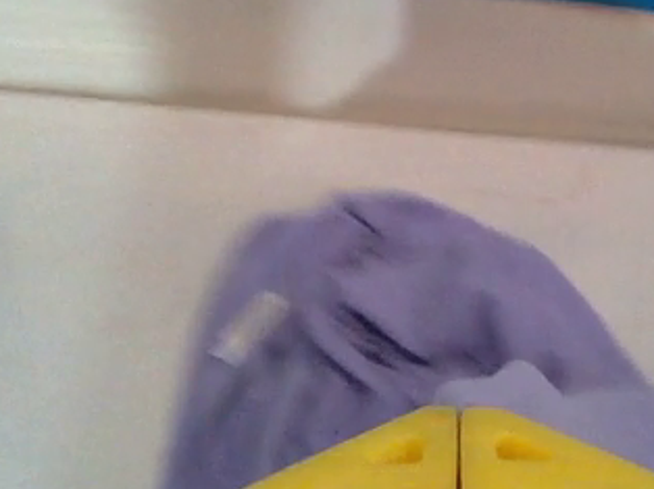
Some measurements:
How far away does the surface at (26, 331) sit from the point where this was shot?
Answer: About 50.3 centimetres
What depth does the camera see the surface at (428, 100) at?
Answer: About 64.6 centimetres
How much distance lies between the surface at (203, 28) and the surface at (623, 202), point to point?
Answer: About 35.1 centimetres
I'd like the distance from the camera to the surface at (623, 202).
Answer: About 63.8 centimetres
Hey, which is nearer the camera, the surface at (203, 28) or the surface at (323, 394)?
Answer: The surface at (323, 394)
